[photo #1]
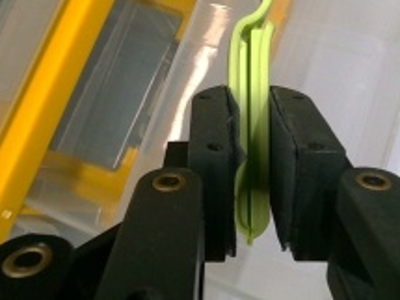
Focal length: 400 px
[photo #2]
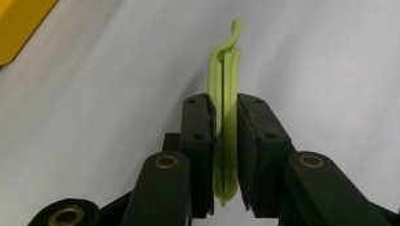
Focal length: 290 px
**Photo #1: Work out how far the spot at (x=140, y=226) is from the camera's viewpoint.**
6.4 cm

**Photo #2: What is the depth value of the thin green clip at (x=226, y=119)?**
9.1 cm

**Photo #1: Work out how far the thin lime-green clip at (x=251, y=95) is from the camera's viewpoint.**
9.1 cm

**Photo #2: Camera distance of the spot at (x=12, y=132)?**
15.4 cm

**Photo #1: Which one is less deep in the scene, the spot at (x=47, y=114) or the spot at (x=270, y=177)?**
the spot at (x=270, y=177)

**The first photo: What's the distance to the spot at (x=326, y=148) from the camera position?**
7.9 cm

